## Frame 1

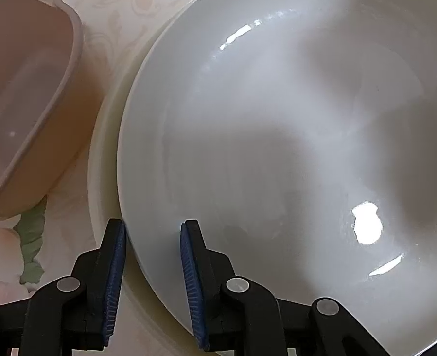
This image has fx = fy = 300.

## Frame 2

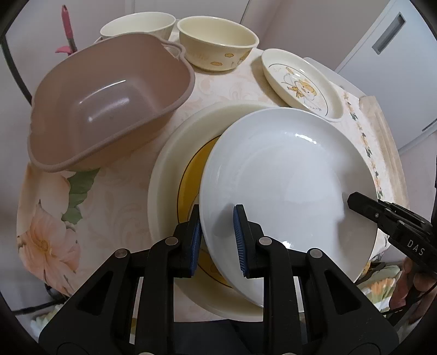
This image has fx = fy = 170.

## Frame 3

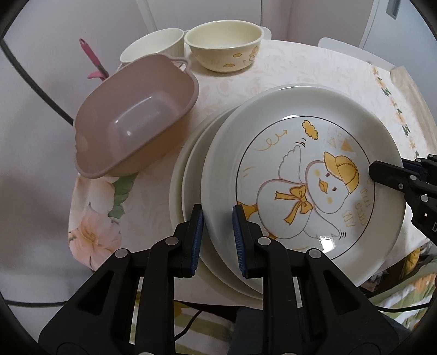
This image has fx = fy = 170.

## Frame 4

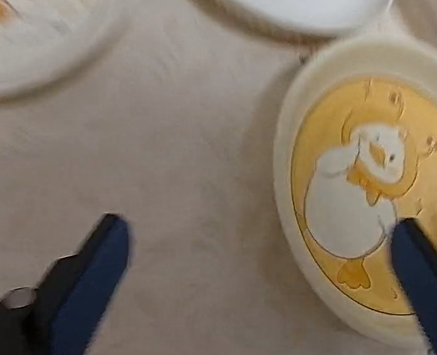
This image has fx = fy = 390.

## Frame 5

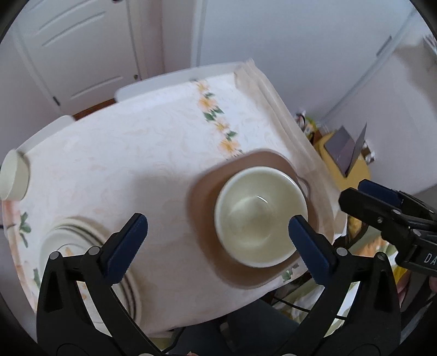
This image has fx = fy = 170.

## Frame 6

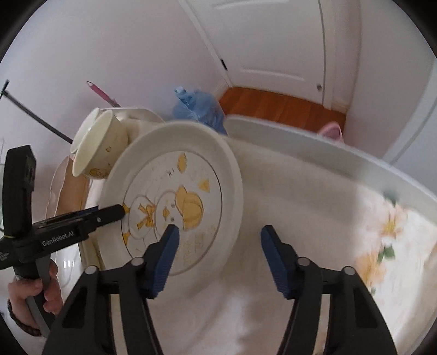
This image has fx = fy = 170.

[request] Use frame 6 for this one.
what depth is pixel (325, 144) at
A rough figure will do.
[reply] About 84 mm
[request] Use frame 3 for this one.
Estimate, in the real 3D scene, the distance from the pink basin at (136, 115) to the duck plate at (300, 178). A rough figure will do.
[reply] About 226 mm
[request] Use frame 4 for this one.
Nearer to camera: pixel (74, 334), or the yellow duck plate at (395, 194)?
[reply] Pixel (74, 334)
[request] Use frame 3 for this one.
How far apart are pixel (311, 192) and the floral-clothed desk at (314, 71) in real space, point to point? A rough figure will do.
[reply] About 220 mm
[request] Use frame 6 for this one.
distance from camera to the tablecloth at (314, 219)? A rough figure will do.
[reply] About 98 mm
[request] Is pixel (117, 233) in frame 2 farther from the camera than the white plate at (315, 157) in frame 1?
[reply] Nope
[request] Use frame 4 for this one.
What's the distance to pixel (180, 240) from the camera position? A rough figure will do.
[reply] About 214 mm
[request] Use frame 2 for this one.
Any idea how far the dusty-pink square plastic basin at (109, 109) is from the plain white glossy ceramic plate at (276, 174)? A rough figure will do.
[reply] About 198 mm
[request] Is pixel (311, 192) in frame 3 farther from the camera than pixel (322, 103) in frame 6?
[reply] Nope
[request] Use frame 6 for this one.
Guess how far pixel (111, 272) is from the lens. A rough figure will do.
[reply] About 67 mm
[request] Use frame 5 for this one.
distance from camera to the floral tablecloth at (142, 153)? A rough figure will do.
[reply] About 252 mm
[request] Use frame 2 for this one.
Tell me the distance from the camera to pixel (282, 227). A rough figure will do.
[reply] About 140 mm
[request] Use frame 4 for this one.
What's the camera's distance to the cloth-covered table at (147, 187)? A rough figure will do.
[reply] About 219 mm
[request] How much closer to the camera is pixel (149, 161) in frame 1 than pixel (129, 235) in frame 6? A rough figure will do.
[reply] 25 mm
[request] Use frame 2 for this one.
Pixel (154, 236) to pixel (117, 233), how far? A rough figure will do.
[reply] About 39 mm
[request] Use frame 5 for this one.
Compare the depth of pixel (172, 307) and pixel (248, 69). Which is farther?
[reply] Pixel (248, 69)
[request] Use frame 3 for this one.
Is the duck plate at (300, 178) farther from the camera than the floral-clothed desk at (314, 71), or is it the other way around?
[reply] The floral-clothed desk
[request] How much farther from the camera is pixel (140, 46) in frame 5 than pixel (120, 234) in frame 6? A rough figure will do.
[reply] 627 mm
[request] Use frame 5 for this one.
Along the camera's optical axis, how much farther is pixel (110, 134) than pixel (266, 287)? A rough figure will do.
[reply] About 44 mm
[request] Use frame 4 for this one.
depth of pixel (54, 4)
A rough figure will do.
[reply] About 232 mm
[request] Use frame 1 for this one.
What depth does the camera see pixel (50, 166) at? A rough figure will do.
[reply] About 164 mm
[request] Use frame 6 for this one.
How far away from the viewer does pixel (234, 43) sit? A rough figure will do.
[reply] About 769 mm
